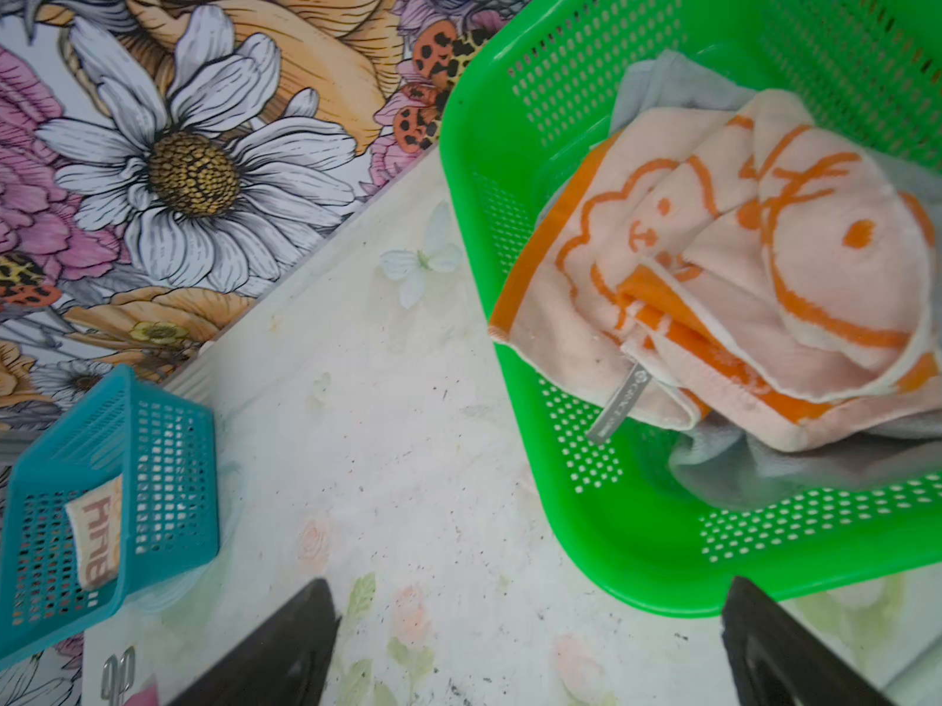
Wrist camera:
Say the move that gets the fingers lined up with the green basket at x=925, y=77.
a. 19.4 cm to the right, 12.1 cm down b. 19.4 cm to the right, 12.1 cm up c. 19.4 cm to the left, 12.1 cm up d. 19.4 cm to the left, 12.1 cm down
Answer:
b
Would the hand remain short of the green basket at x=925, y=77 following a 30 cm forward move along its axis?
a. Yes b. No
Answer:
b
where's the towel at x=729, y=253 from the tool tip, lateral vertical and depth
a. 11.3 cm to the right, 4.5 cm up, 15.8 cm forward b. 11.3 cm to the left, 4.5 cm up, 15.8 cm forward c. 11.3 cm to the left, 4.5 cm down, 15.8 cm forward d. 11.3 cm to the right, 4.5 cm down, 15.8 cm forward
Answer:
a
